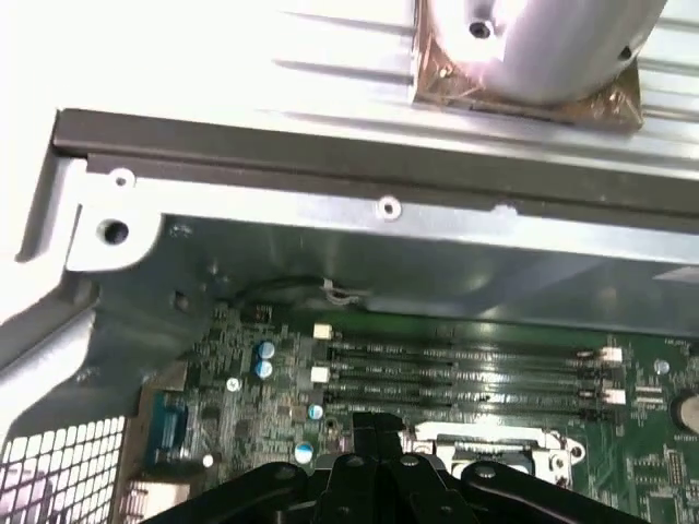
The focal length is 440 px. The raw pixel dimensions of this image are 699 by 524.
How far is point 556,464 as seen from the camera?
0.212m

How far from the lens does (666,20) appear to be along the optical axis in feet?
1.052

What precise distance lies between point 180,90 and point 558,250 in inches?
10.39

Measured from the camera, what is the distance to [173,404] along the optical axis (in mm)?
206

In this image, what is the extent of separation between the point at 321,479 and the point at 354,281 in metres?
0.089

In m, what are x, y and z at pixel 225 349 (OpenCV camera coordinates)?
(-0.061, 0.042, 0.218)

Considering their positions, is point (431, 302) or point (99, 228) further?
point (431, 302)

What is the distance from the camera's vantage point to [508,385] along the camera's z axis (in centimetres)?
22.4

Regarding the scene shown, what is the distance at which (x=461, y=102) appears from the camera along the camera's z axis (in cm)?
28.7

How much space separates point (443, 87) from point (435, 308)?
158mm

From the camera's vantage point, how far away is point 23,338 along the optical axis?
0.082 metres

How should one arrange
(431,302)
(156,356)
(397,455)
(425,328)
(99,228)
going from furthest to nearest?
(425,328) > (431,302) > (156,356) > (397,455) > (99,228)

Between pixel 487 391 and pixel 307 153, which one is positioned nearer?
pixel 307 153

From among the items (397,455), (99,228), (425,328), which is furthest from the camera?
(425,328)

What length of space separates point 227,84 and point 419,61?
12.8cm

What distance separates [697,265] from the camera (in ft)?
0.288

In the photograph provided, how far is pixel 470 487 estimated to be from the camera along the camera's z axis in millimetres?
106

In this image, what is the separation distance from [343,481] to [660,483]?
211 mm

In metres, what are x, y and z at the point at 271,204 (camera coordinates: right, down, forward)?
(-0.014, -0.012, 0.081)

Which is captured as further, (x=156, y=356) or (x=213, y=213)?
(x=156, y=356)

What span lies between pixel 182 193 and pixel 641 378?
25.5cm

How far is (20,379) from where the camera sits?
8.5 centimetres

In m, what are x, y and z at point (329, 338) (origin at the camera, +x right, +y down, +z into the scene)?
(-0.008, 0.035, 0.209)
